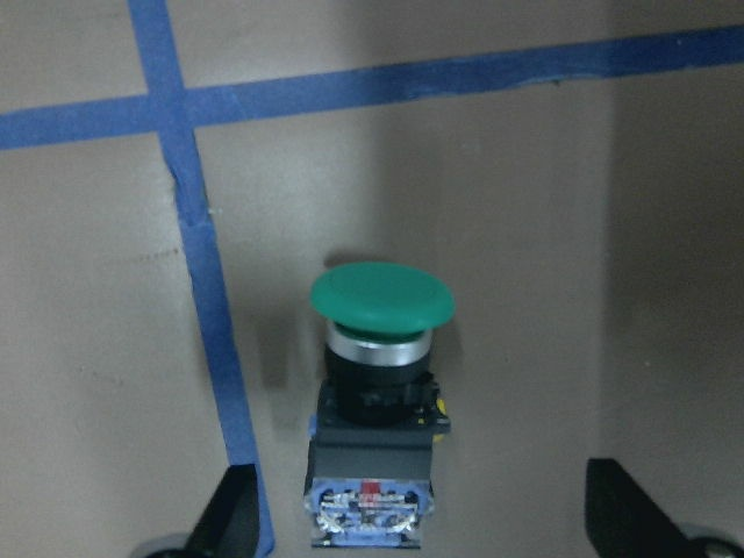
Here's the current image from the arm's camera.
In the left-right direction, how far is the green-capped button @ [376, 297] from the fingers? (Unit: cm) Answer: 1.2 centimetres to the left.
